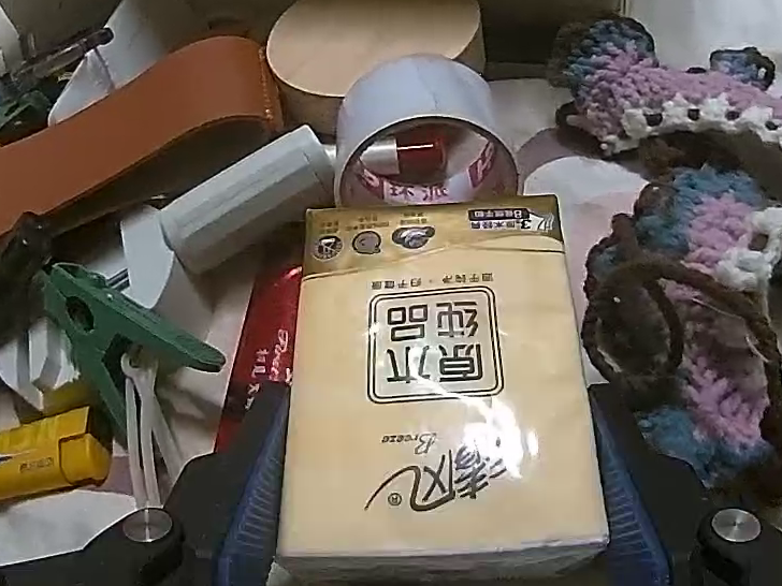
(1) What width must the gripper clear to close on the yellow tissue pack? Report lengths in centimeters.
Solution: Around 5.0 centimetres
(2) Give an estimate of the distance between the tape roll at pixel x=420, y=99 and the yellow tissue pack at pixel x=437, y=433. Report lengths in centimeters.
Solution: Around 7.5 centimetres
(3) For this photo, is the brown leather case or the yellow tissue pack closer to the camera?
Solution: The yellow tissue pack
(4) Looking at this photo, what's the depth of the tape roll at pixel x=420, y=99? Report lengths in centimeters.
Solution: Around 14.6 centimetres
